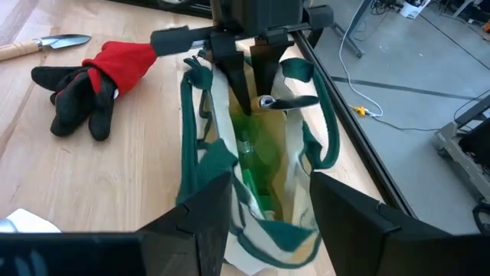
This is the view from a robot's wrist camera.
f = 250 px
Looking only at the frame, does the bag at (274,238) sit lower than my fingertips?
Yes.
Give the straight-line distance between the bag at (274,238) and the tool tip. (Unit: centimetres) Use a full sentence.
The Euclidean distance from the gripper fingertips to the bag at (274,238) is 5.8 centimetres.
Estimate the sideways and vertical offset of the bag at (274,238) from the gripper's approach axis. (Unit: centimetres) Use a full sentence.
It's 0.6 centimetres right and 5.3 centimetres down in the gripper's frame.
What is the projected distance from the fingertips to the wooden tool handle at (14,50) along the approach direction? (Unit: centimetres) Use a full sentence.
In the pointing direction, the distance still to close between the jaws and the wooden tool handle at (14,50) is 26.9 centimetres.
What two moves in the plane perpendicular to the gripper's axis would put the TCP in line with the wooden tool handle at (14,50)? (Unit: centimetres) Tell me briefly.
Move the gripper 33.5 centimetres left and 5.2 centimetres up.
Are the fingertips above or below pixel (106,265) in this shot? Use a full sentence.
In the shot, the fingertips are above pixel (106,265).
